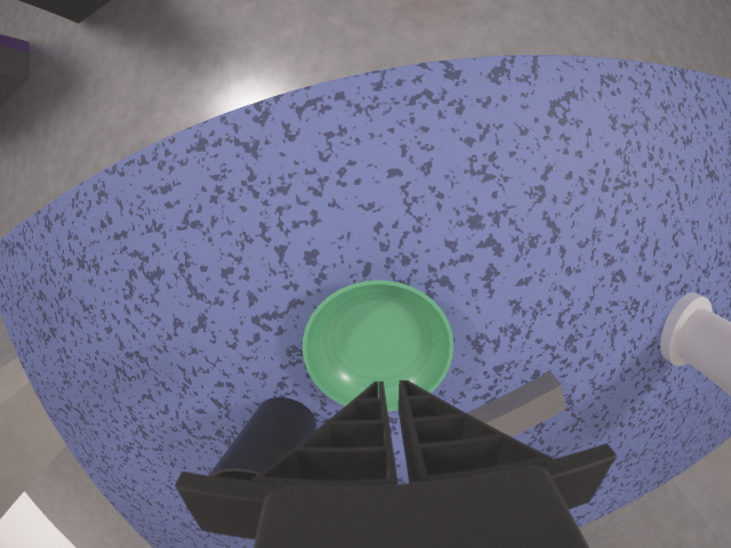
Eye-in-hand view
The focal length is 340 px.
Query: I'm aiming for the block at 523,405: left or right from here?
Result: Right!
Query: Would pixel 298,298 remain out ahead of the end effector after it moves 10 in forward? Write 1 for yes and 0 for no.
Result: 0
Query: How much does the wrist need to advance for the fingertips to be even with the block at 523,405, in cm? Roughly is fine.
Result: 13 cm or so.
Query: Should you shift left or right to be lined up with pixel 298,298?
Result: Pretty sure it's left.
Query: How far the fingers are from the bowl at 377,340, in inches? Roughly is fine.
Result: Looks like 6 in.
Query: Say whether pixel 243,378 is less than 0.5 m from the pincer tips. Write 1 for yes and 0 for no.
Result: 1
